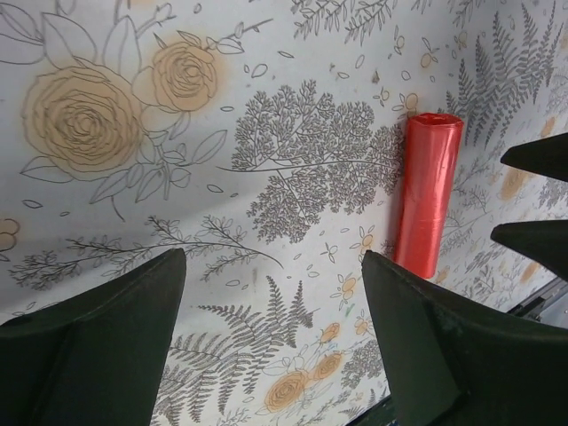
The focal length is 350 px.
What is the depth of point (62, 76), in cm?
11.7
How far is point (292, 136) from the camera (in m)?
0.18
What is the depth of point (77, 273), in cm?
14.7
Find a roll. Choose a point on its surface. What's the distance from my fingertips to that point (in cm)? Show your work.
Where the fingertips would meet: at (273, 258), depth ~ 14.9 cm
Roll: at (428, 191), depth ~ 22.1 cm
Ahead = object depth - fingertip depth = 22.1 - 14.9 = 7.2 cm
Right of the fingertips ~ 9.8 cm
Down from the fingertips ~ -3.4 cm
Distance = sqrt(ahead**2 + right**2 + down**2) = sqrt(7.2**2 + 9.8**2 + (-3.4)**2) = 12.6 cm
